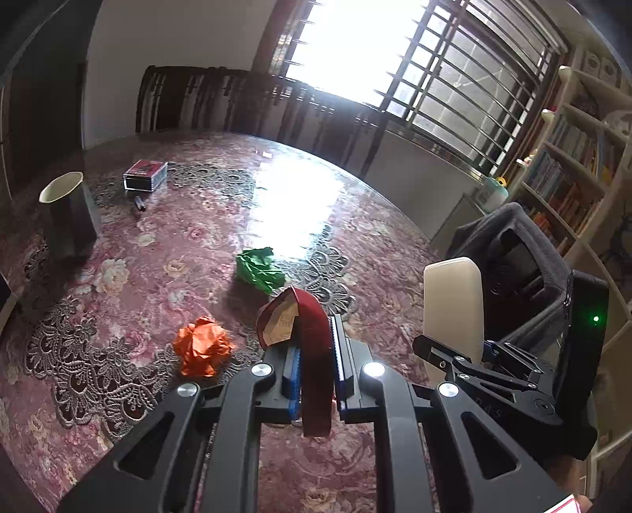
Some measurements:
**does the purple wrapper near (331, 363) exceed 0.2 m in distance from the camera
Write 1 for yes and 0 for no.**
I can't answer that: there isn't a purple wrapper in the photo.

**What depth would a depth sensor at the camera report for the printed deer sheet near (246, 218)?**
I can't spot any printed deer sheet.

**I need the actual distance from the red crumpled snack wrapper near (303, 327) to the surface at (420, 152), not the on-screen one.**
About 1.249 m

